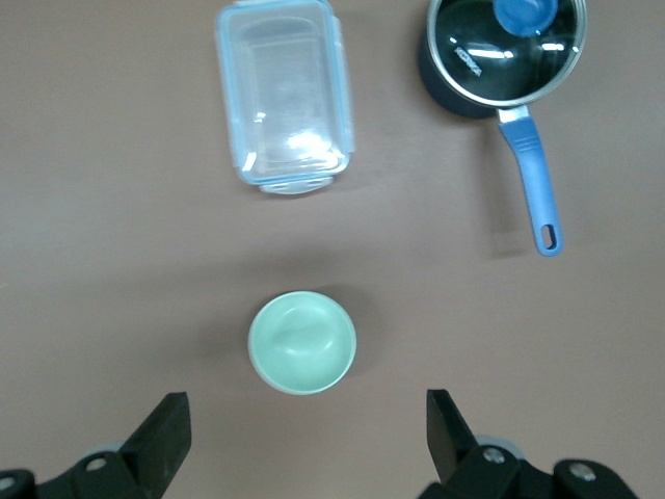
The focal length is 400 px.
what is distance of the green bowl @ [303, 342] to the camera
0.548 metres

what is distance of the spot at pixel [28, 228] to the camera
0.545 metres

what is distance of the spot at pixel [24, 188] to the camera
0.540 metres

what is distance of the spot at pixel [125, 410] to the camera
0.572 metres

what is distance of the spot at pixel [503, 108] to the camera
0.452 metres

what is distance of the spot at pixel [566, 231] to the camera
0.539 metres

